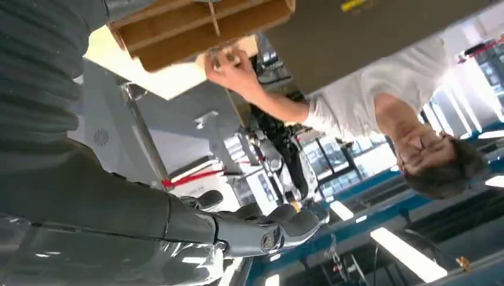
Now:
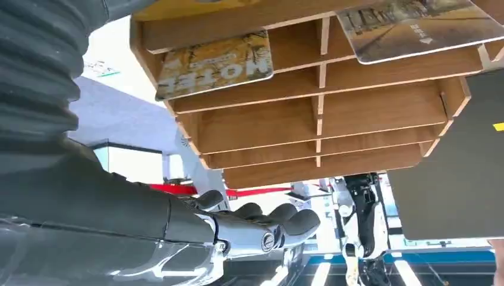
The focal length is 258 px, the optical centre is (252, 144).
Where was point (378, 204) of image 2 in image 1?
[301, 152]
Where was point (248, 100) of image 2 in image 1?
out of view
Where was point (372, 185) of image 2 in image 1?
[291, 136]
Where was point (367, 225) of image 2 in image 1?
[297, 171]
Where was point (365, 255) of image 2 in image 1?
[302, 197]
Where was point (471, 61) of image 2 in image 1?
out of view
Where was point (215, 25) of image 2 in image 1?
out of view
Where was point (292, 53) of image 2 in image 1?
out of view
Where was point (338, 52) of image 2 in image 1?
out of view
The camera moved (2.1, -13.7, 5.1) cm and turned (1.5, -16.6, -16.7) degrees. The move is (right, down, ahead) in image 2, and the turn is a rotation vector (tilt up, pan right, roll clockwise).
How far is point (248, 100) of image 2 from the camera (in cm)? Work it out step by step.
In image 1: out of view, so can't triangulate
Estimated depth ≈ 16.8 cm
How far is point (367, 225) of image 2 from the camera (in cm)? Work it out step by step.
In image 1: (297, 171)
Lens distortion: small
With the camera's turn undone = (297, 171) rotated by (-1.5, 16.6, 16.7) degrees = (368, 205)
Parallax in y = 205 - 225 = -20 px
Pixels from centre = 205 - 144 = 61 px
Depth = (focal length × move down - pixels from centre × move ahead) / parallax = (258 × (-13.7) - 61 × 5.1) / (-20) = (-3534.6 - 311.1) / (-20) = -3845.7 / (-20) = 192.3 cm
